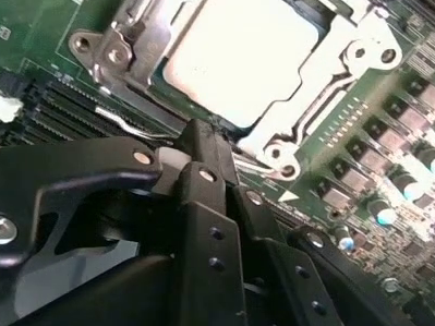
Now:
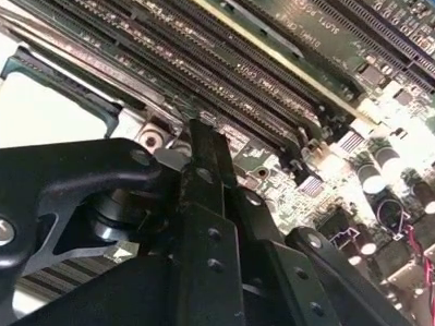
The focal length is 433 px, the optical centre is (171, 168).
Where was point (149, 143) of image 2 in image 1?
[359, 56]
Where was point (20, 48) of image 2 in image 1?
out of view
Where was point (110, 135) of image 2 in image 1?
[317, 46]
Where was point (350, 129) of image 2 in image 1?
out of view
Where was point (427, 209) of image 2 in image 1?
out of view
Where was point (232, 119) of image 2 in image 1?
out of view
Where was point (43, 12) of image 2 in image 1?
out of view
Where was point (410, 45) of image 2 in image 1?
out of view
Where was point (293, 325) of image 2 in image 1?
on the gripper
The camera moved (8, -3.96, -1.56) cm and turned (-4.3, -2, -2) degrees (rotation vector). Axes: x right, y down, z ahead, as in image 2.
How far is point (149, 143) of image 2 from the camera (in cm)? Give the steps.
Match in image 1: (359, 56)
Lens distortion: small
With the camera's turn undone = (359, 56) rotated by (4.3, 2, 2) degrees = (386, 26)
Parallax in x = 386 − 149 = 237 px
Pixels from centre = 386 − 171 = 215 px
Depth = (focal length × move right − pixels from centre × move ahead) / parallax = (433 × 8 − 215 × (-1.56)) / 237 = (3464 − (-335.4)) / 237 = 3799.4 / 237 = 16.0 cm
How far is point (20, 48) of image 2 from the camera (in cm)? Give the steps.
Match in image 1: out of view, so can't triangulate
Depth by eye ≈ 14.5 cm
